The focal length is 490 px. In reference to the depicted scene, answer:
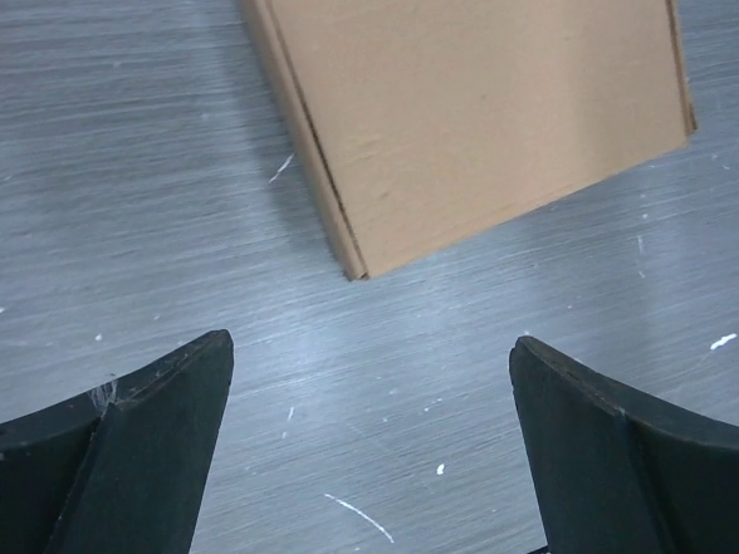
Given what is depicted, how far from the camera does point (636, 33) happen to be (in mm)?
316

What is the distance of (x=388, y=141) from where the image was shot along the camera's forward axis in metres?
0.282

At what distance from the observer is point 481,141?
0.299 meters

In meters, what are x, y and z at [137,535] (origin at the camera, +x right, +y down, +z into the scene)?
(-0.044, 0.049, 0.091)

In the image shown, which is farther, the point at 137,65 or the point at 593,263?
the point at 593,263

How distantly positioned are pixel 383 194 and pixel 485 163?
0.068 meters

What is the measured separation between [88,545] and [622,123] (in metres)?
0.358

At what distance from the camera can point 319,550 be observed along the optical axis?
1.260ft

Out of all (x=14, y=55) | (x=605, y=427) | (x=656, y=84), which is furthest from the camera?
(x=656, y=84)

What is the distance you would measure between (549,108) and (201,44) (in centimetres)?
21.9

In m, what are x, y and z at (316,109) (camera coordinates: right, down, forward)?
(-0.029, -0.091, 0.268)

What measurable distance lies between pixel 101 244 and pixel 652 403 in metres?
0.309

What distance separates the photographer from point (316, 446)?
36.8 centimetres

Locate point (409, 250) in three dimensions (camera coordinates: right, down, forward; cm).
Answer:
(2.4, -1.6, 29.7)

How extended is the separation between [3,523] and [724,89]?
21.23 inches

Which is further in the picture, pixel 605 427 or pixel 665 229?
pixel 665 229

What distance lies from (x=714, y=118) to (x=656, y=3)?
16.0cm

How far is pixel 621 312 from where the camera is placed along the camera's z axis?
0.430m

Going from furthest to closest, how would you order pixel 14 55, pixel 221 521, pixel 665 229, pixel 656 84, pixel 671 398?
pixel 671 398 > pixel 665 229 > pixel 221 521 > pixel 656 84 > pixel 14 55

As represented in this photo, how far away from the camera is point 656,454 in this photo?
7.2cm

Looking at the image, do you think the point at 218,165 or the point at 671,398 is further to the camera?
the point at 671,398

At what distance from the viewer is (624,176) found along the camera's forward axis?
405 millimetres

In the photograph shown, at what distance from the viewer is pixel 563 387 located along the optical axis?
106 mm
